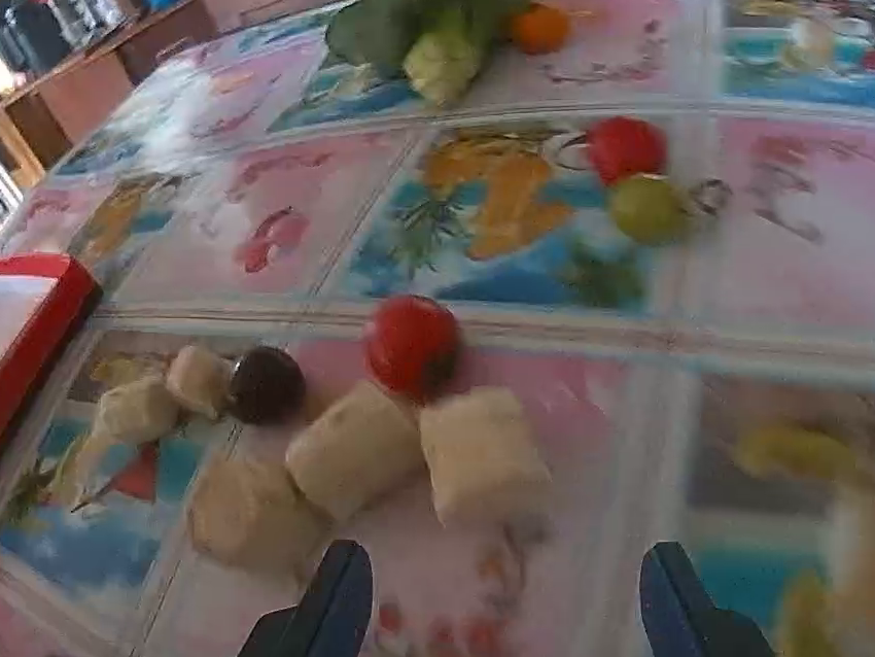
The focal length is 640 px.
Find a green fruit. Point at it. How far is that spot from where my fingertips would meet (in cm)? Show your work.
Where the fingertips would meet: at (503, 565), depth ≈ 12.9 cm
Green fruit: at (649, 207), depth ≈ 20.8 cm
Forward = object depth − fingertip depth = 20.8 − 12.9 = 7.9 cm
Right of the fingertips ≈ 5.1 cm
Down from the fingertips ≈ -10.0 cm
Straight-line distance = √(forward² + right² + down²) = √(7.9² + 5.1² + (-10.0)²) = 13.7 cm
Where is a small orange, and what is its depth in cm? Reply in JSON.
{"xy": [540, 26], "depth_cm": 32.3}
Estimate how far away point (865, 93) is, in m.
0.252
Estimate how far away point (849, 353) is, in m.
0.173
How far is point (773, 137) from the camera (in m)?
0.244
